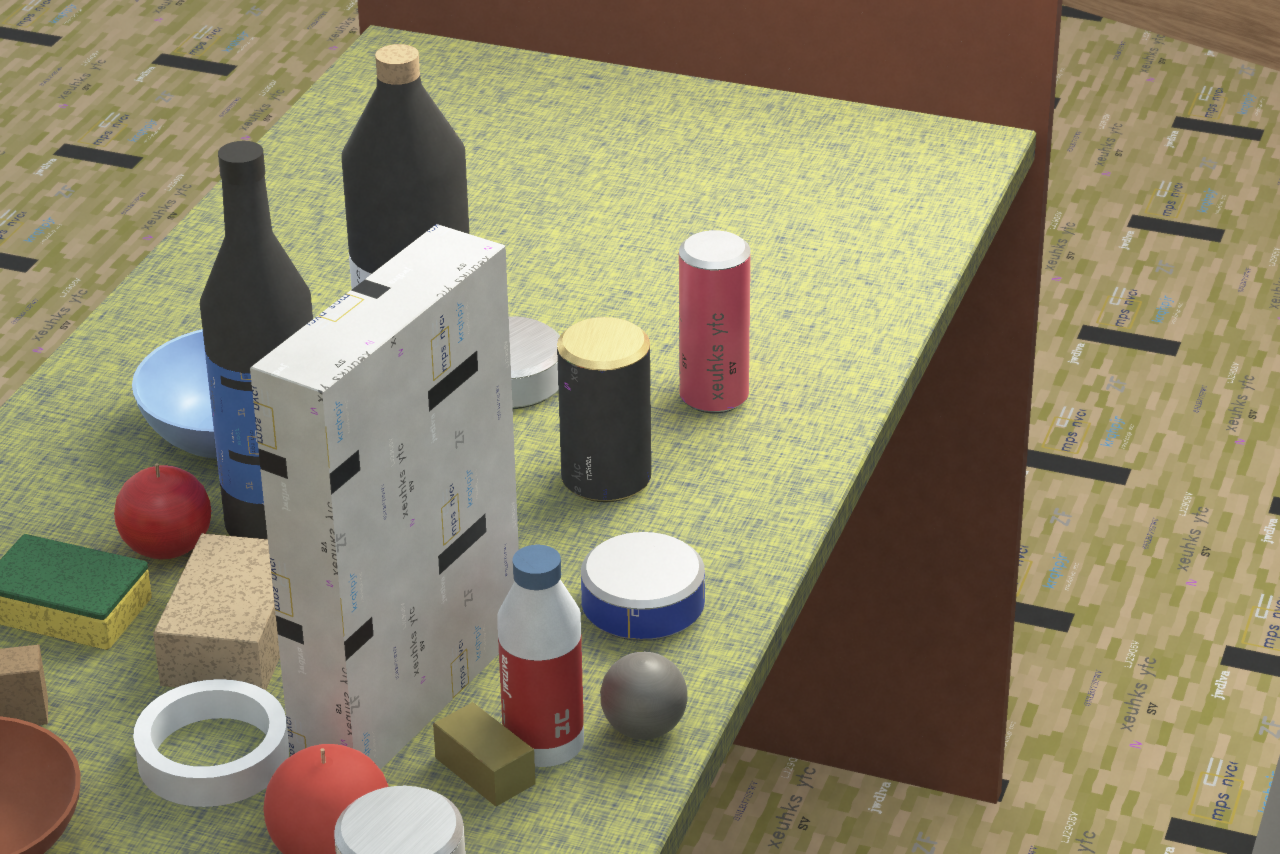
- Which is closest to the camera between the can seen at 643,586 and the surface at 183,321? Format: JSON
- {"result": "can seen at 643,586"}
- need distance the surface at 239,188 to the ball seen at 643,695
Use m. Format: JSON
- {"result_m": 0.43}
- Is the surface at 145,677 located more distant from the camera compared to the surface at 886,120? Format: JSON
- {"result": false}
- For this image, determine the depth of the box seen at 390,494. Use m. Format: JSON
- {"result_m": 1.79}
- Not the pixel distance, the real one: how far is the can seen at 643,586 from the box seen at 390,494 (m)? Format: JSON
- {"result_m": 0.25}
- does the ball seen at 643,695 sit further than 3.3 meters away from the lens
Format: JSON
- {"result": false}
